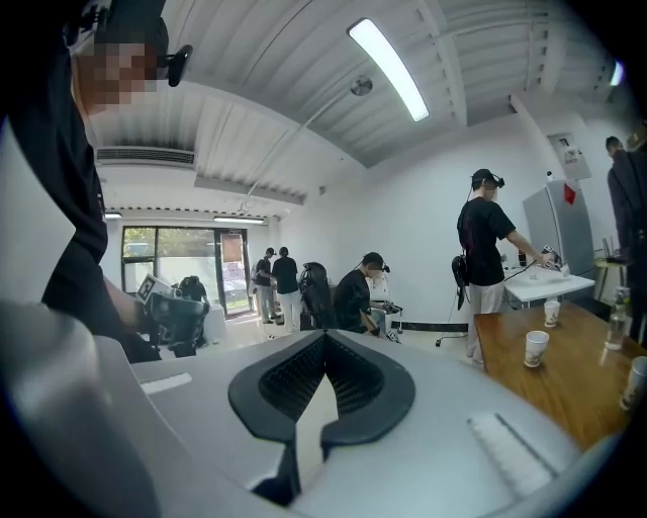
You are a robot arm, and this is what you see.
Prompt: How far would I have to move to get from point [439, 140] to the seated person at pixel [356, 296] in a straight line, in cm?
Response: 241 centimeters.

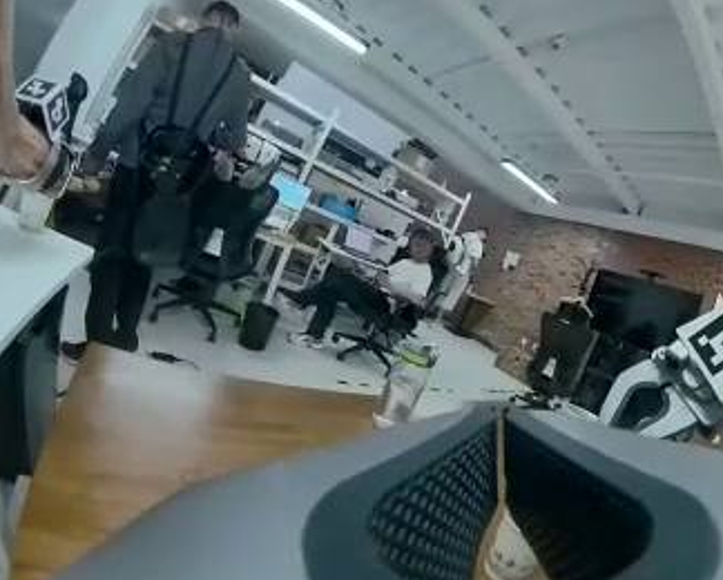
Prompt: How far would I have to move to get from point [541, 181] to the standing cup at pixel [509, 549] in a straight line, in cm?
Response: 448 centimeters.

